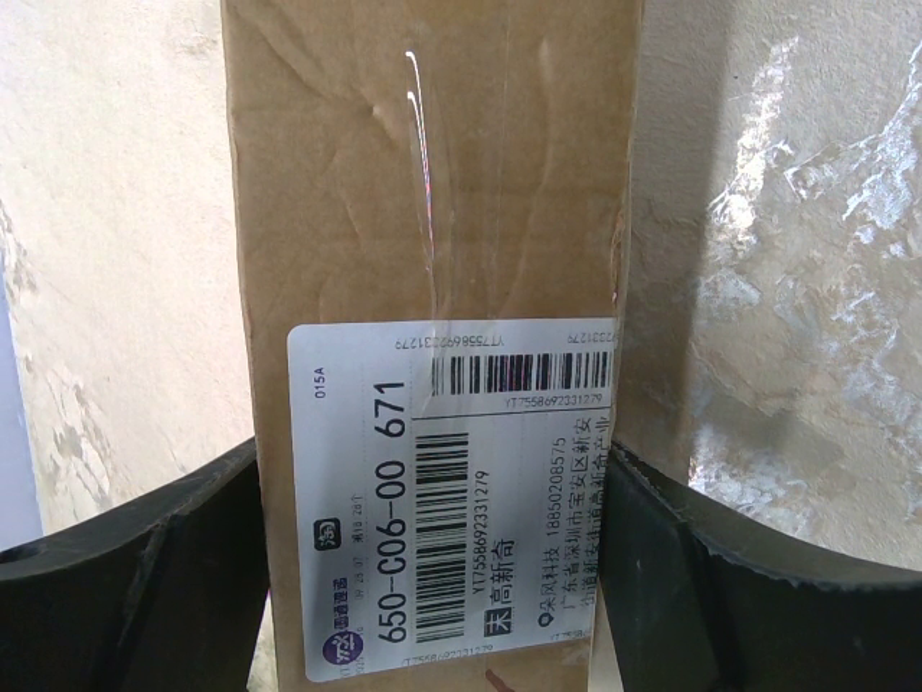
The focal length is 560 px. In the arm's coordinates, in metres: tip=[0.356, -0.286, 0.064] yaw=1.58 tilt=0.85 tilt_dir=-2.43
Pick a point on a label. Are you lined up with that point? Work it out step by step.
Label: pixel (450, 438)
Spot straight below the gripper: (529, 398)
Error right in the image ≈ 0.026 m (measured parallel to the ground, though from here the point appears left of the landing spot)
Error up in the image ≈ 0.017 m (measured parallel to the ground, though from here the point appears below the landing spot)
Image right, in the arm's axes = (cos(yaw), sin(yaw)) = (cos(1.58), sin(1.58)) = (-0.009, 1.000)
Image up, in the arm's axes = (-sin(yaw), cos(yaw)) = (-1.000, -0.009)
Move = error right * image right + error up * image up = 0.026 * (-0.009, 1.000) + 0.017 * (-1.000, -0.009) = (-0.017, 0.026) m
Target = tip + move = (0.356, -0.286) + (-0.017, 0.026) = (0.339, -0.260) m
Length of the move = sqrt((-0.017)^2 + 0.026^2) = 0.031 m
Lined up (within 0.02 m)? 0.031 >= 0.02, so no
